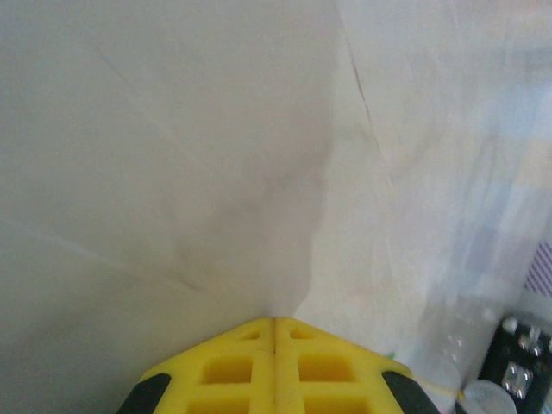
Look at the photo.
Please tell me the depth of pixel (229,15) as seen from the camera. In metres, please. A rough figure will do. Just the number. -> 0.06
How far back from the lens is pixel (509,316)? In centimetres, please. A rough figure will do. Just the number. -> 48
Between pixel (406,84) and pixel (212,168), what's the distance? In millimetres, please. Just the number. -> 77
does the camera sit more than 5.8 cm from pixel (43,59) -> no
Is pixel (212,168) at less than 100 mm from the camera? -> yes
